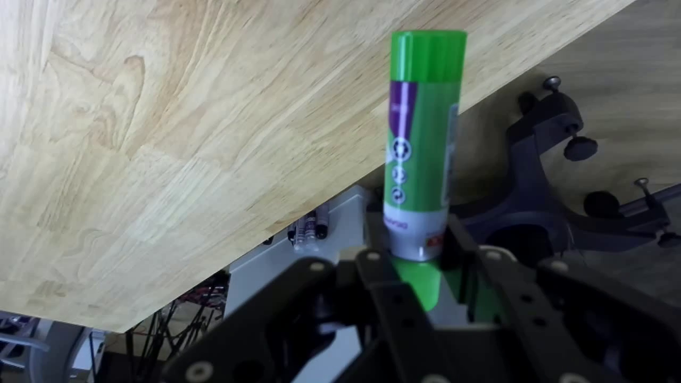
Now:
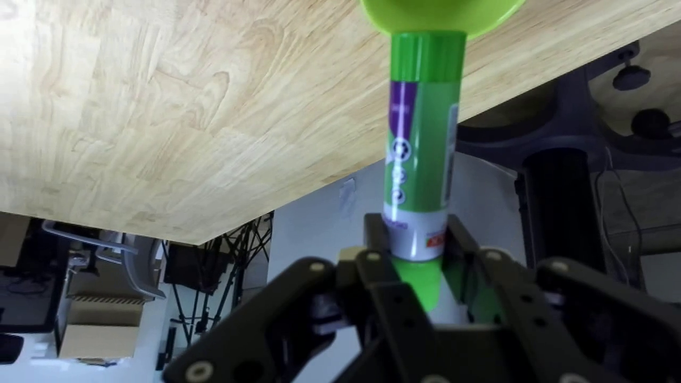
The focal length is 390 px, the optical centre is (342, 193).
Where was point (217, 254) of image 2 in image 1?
[155, 360]
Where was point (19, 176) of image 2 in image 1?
out of view
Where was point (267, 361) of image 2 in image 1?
on the gripper
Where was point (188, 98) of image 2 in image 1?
[94, 97]
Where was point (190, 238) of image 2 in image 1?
[111, 322]
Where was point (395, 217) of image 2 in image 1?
moved
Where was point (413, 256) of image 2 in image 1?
moved
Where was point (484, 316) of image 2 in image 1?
on the gripper
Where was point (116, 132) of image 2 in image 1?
[5, 152]
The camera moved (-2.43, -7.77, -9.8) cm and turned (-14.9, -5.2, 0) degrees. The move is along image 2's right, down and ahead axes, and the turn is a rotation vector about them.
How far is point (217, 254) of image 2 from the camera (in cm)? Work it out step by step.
In image 1: (155, 360)
Lens distortion: small
With the camera's turn undone = (155, 360) rotated by (14.9, 5.2, 0) degrees = (208, 246)
Shift in x = 208 − 217 = -9 px, too small to triangulate
Depth ≈ 294.5 cm
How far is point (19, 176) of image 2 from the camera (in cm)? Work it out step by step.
In image 1: out of view, so can't triangulate
Depth ≈ 72.6 cm
